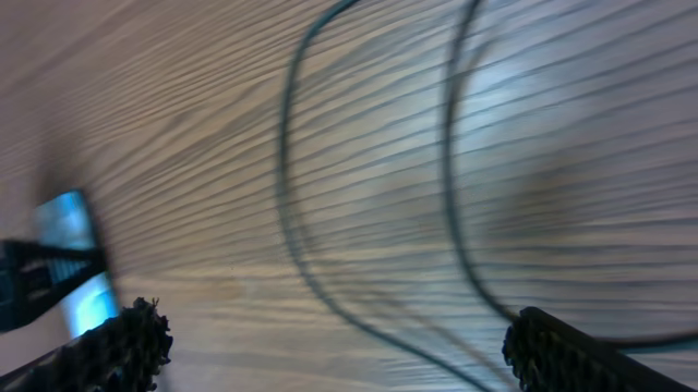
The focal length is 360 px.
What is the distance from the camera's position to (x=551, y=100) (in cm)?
16.8

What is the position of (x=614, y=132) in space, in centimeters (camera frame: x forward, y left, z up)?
(16.0, -12.2, 2.8)

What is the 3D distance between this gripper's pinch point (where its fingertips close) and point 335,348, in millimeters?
163

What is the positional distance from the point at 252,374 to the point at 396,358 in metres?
0.125

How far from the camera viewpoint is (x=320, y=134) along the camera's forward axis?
22.1 centimetres

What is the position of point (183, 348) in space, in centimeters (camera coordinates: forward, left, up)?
(30.6, 14.1, -13.5)

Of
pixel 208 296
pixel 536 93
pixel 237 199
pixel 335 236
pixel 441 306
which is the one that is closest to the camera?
pixel 536 93

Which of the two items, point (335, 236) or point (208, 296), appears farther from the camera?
point (208, 296)

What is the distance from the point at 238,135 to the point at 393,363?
183 mm

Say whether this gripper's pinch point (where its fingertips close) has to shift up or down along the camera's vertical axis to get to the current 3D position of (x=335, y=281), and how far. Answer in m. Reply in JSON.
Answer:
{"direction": "down", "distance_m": 0.022}

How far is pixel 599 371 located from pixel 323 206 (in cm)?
17.5

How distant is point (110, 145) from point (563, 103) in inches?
13.27

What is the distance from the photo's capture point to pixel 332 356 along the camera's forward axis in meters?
0.243

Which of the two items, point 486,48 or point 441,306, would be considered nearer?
point 486,48

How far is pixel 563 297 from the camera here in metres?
0.178

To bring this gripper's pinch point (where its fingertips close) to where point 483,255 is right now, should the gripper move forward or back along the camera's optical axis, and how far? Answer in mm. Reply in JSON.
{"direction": "forward", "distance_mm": 97}

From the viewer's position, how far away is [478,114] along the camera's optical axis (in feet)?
0.598

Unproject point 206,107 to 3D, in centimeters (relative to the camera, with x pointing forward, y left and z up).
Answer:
(25.5, 10.0, 6.3)

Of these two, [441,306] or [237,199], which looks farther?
[237,199]

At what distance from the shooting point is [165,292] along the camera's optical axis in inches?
12.00

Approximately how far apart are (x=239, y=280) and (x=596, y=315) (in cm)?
22.5

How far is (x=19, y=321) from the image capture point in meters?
0.253

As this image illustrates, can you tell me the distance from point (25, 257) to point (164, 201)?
10.4cm

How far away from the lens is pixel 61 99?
324 millimetres

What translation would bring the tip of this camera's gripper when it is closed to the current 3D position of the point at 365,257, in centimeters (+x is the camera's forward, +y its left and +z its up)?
(12.6, -1.3, -0.5)

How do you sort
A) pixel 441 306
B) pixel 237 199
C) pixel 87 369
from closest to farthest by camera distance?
pixel 87 369, pixel 441 306, pixel 237 199

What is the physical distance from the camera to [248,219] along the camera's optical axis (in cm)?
25.5
